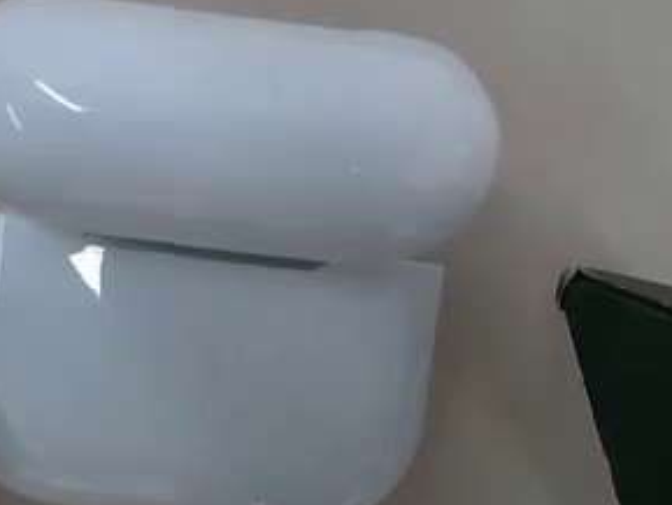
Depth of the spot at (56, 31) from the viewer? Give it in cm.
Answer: 7.2
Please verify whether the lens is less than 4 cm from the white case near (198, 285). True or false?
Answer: false
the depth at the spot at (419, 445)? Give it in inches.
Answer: 3.8
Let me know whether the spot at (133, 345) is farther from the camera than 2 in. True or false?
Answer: true
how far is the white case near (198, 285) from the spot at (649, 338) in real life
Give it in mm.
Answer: 41
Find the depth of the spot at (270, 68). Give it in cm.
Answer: 7.3
